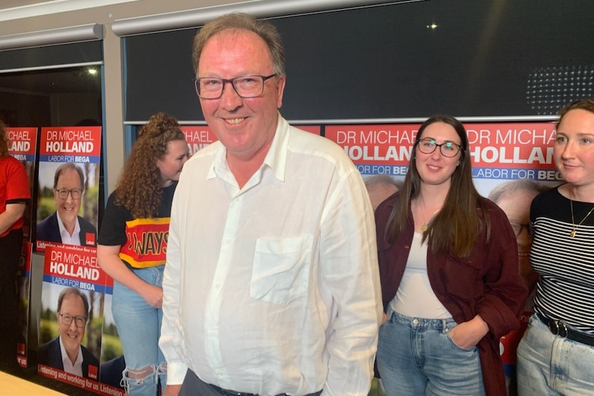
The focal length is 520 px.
Distance from camera: which is greater, pixel (348, 211) or pixel (453, 279)?
Answer:
pixel (453, 279)
Distance from camera: which is greater, pixel (546, 58) or the black-framed eyeglasses at (237, 84)?
Answer:
pixel (546, 58)
Distance from camera: which is greater, the shirt breast pocket at (281, 268) or pixel (551, 72)?
Answer:
pixel (551, 72)
